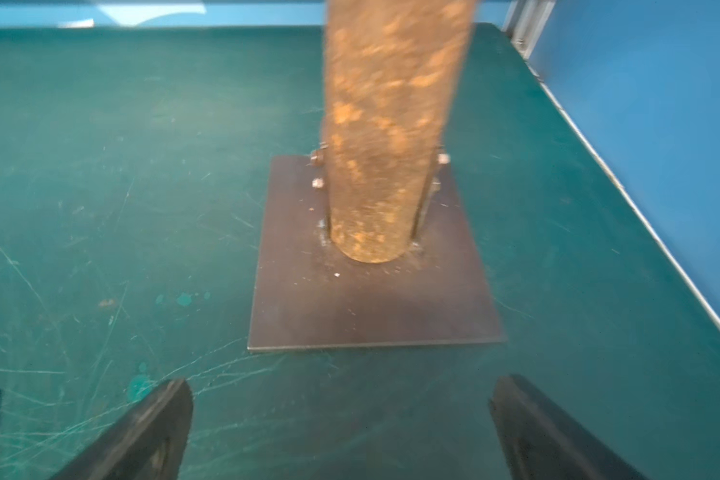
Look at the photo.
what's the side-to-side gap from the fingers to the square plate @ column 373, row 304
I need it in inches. 0.7 in right
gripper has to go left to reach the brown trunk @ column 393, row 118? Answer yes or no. No
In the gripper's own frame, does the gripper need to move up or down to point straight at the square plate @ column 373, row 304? Down
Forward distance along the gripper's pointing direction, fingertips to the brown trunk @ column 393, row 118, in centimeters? Approximately 6.3 cm
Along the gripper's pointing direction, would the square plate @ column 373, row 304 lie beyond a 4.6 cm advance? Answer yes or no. Yes
